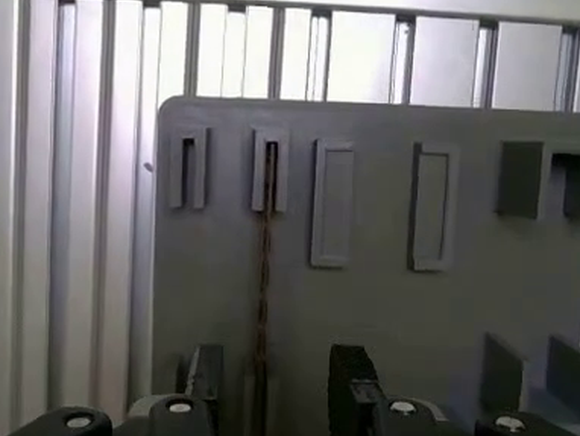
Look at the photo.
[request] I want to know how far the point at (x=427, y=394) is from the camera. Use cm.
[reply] 30.0 centimeters
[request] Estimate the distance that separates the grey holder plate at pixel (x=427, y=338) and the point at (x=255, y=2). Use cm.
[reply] 17.9 centimeters
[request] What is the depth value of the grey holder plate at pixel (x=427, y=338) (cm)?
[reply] 29.7 centimeters
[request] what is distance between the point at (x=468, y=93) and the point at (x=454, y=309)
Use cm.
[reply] 10.3 centimeters
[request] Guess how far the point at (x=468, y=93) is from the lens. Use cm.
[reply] 29.0 centimeters
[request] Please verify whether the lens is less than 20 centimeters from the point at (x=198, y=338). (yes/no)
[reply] No
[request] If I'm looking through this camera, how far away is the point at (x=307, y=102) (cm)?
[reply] 27.8 centimeters
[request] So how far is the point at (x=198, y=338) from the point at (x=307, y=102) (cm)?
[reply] 12.2 centimeters
